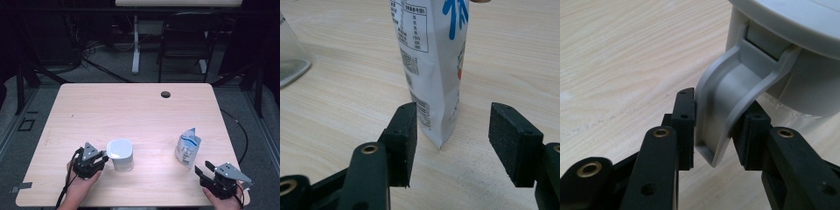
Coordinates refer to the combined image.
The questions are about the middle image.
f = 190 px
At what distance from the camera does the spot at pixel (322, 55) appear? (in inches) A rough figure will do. 12 in
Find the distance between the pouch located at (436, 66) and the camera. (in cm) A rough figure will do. 12 cm
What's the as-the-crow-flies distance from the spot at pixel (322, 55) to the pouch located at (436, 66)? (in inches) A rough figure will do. 10 in
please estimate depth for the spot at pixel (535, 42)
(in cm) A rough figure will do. 28 cm
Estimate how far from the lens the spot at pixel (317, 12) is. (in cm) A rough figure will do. 43 cm
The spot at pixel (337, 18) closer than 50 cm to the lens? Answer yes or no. yes
